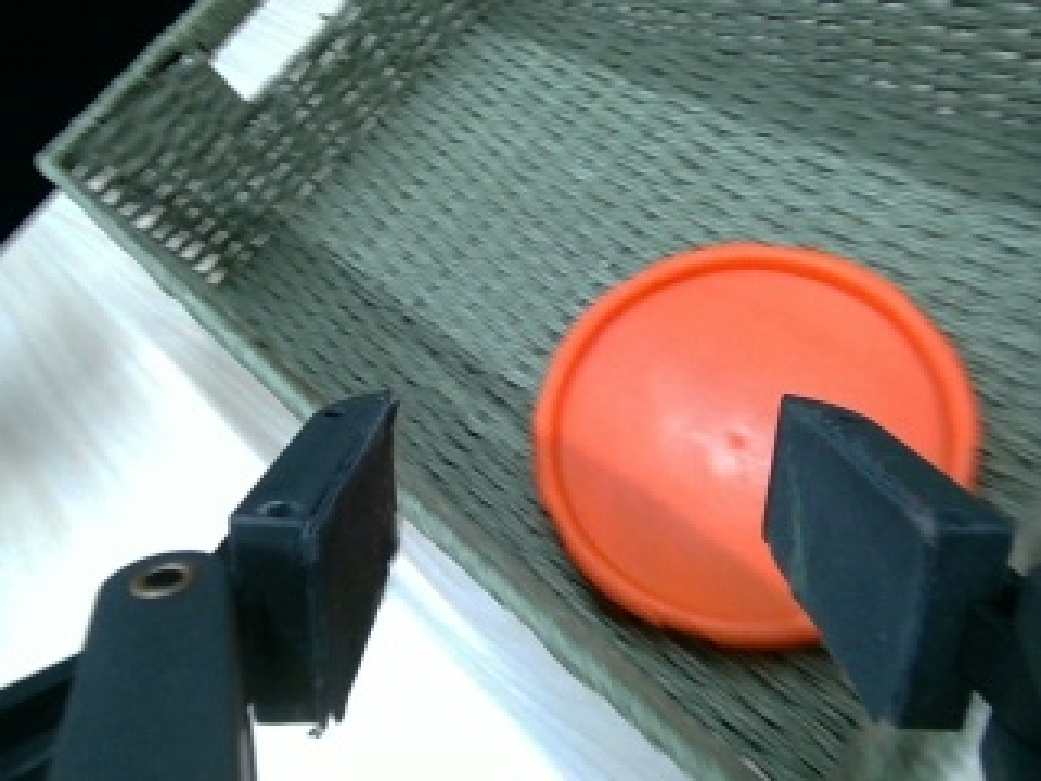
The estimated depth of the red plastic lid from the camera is 27 cm.
